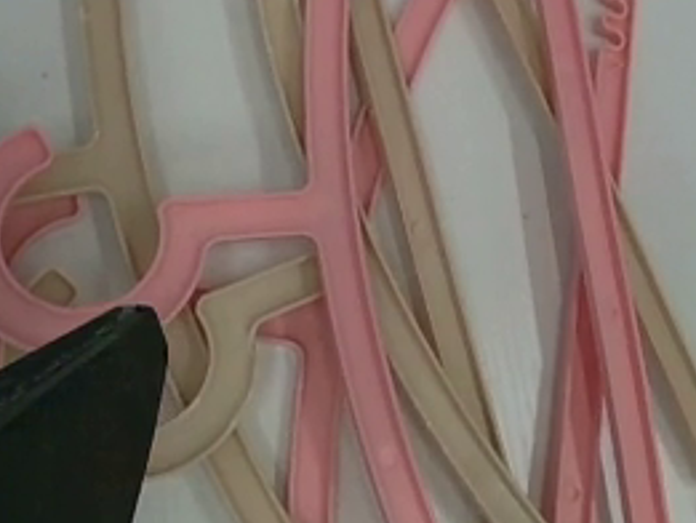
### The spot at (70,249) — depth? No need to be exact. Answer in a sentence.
That's 0.36 metres.

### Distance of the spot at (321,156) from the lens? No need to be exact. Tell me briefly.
Looks like 0.37 metres.

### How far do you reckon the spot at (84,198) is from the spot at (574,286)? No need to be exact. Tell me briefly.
0.18 metres

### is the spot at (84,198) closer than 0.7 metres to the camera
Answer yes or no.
Yes.

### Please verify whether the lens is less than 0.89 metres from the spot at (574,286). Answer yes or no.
Yes.

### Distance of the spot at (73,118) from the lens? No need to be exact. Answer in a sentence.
The spot at (73,118) sits about 0.37 metres away.

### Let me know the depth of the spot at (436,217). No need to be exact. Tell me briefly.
0.38 metres.

